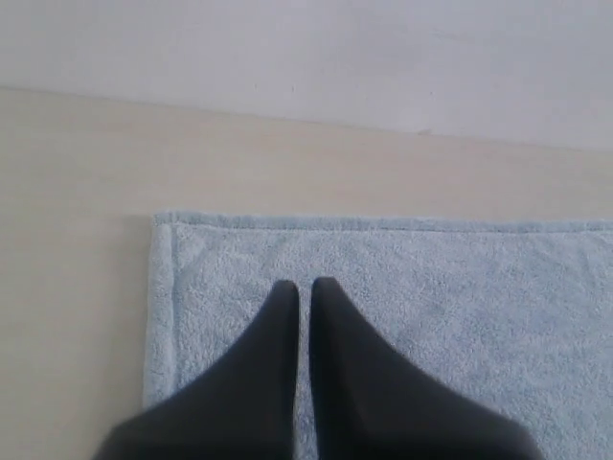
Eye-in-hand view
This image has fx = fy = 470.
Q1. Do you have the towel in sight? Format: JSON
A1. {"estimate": true}

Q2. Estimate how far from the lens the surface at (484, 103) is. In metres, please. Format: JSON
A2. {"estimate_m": 0.719}

